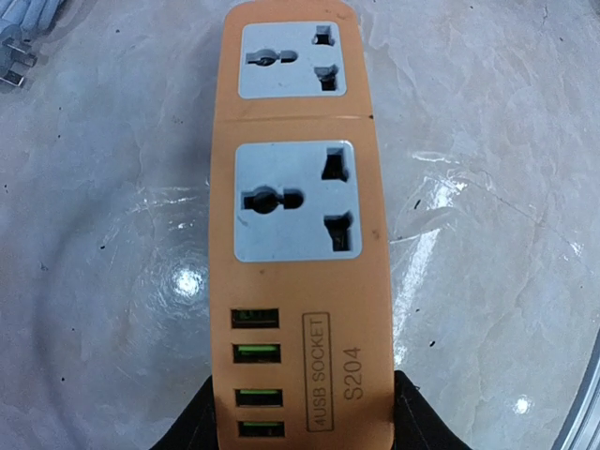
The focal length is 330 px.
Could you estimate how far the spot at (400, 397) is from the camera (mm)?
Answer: 78 mm
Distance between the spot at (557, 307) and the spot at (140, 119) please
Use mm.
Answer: 229 mm
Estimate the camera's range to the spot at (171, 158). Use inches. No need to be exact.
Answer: 5 in
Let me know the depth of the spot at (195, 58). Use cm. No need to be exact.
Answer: 13 cm
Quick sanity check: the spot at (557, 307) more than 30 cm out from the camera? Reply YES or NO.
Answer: NO
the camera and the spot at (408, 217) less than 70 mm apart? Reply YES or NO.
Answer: NO
